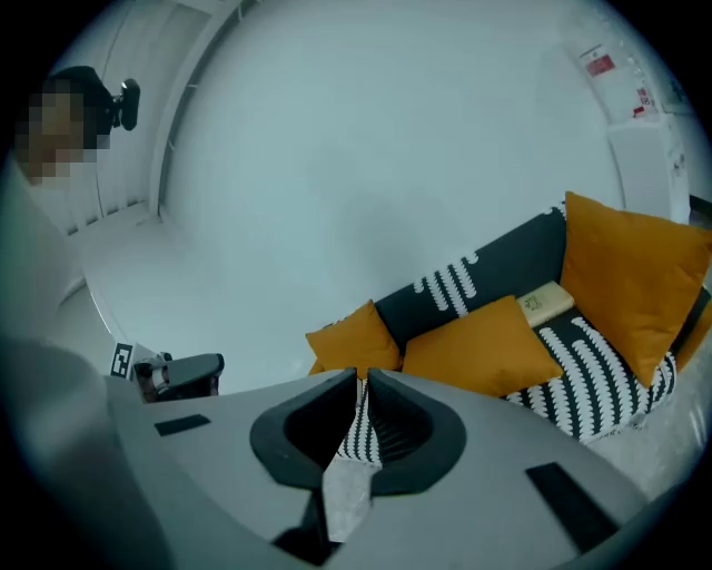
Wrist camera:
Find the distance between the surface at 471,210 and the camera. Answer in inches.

About 22.2 inches.

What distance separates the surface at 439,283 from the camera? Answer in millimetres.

Estimated at 692 millimetres.

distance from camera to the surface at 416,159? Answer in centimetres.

Roughly 54.2 centimetres.

